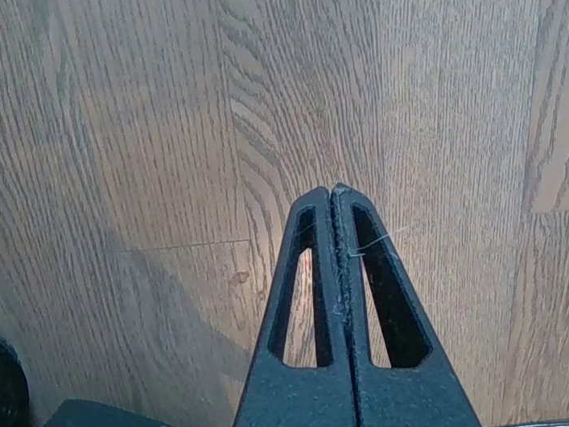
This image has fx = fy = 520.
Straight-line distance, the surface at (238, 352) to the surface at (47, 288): 7.8 in.
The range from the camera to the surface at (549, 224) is 18.5 in.
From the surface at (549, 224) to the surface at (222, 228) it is 11.8 in.
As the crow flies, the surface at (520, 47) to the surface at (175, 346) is 16.5 in.
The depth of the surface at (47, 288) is 19.9 in.
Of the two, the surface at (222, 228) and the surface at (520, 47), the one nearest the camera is the surface at (520, 47).
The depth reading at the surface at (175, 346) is 20.8 in.
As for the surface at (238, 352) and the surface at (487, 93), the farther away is the surface at (238, 352).
